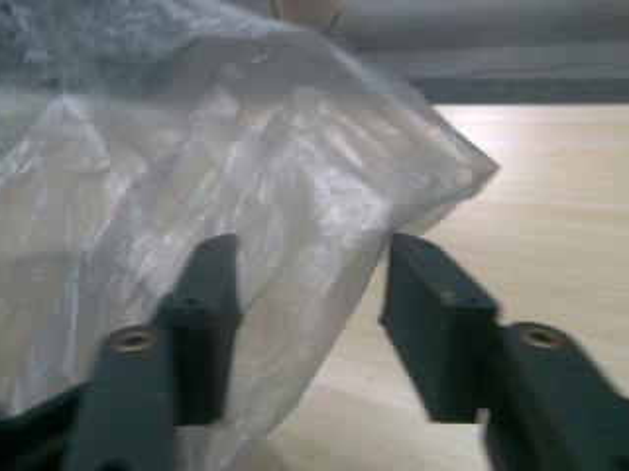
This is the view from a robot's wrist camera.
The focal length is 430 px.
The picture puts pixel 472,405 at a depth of 77 millimetres.
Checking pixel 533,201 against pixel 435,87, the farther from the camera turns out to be pixel 435,87.
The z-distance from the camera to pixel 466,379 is 76 millimetres.
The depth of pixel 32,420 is 57 millimetres.
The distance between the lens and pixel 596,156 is 347 millimetres.
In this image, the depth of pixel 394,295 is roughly 98 millimetres.
